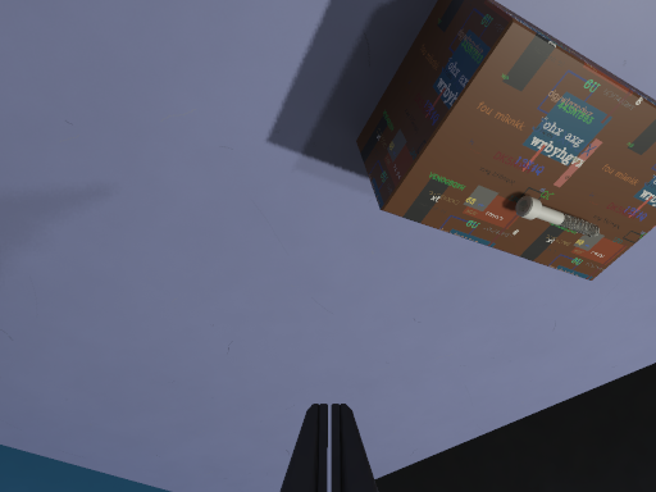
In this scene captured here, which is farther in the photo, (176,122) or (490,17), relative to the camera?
(176,122)

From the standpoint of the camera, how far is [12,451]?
1.434 feet

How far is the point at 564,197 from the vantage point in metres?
0.20

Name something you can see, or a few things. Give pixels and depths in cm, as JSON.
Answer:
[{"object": "bolt", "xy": [536, 209], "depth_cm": 19.2}, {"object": "box", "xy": [513, 140], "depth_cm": 17.8}]

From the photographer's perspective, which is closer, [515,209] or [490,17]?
[490,17]

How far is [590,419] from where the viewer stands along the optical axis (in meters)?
0.59

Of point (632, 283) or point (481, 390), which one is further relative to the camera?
point (481, 390)

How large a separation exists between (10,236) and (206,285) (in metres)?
0.11

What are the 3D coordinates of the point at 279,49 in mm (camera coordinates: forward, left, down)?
(201, 21, -86)

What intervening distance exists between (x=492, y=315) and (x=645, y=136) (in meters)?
0.20

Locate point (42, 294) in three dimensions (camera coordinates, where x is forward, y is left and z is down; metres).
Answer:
(0.280, 0.173, 0.029)

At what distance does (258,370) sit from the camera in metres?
0.36

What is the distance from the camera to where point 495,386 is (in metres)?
0.43

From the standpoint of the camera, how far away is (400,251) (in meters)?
0.30

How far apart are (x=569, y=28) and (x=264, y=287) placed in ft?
0.72

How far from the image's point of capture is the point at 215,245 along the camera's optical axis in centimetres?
27.2

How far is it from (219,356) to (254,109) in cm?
20.1

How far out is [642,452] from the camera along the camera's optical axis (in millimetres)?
539
